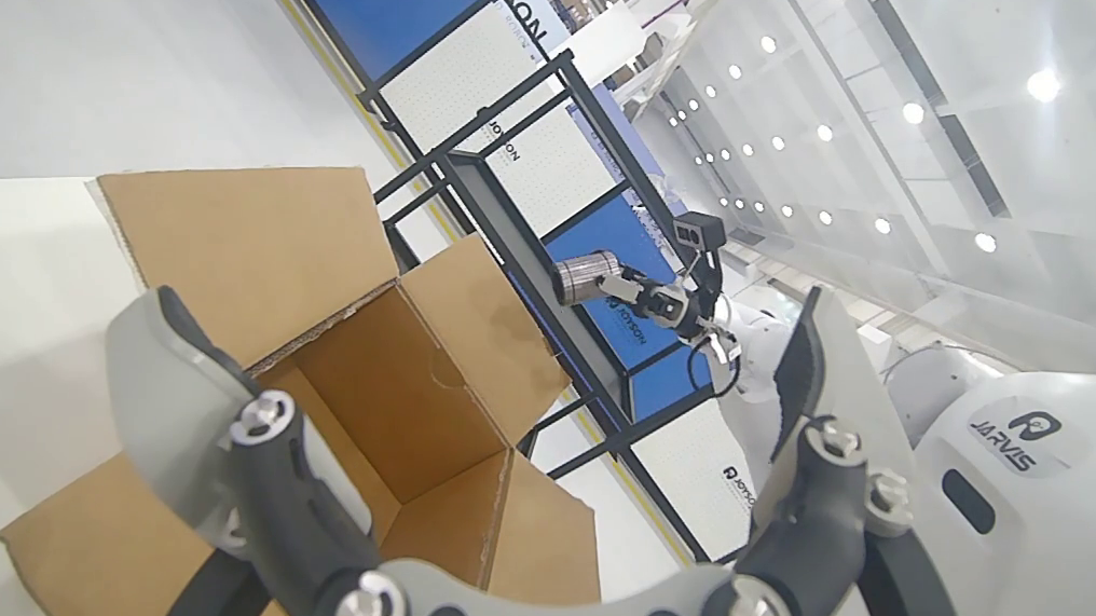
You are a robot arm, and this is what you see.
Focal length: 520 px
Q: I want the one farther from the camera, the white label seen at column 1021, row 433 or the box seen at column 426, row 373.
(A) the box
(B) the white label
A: A
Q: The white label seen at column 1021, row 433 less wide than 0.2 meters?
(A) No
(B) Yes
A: B
